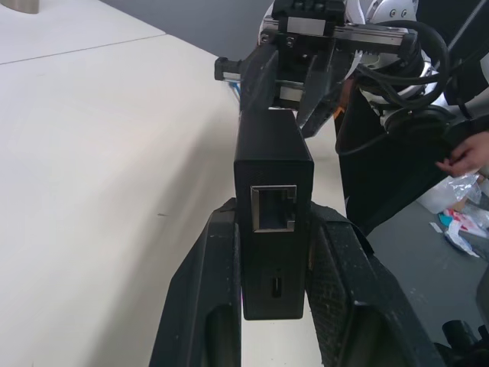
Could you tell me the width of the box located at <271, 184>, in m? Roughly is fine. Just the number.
0.02
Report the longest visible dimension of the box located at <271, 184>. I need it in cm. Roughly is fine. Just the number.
7
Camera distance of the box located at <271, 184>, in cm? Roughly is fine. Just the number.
8
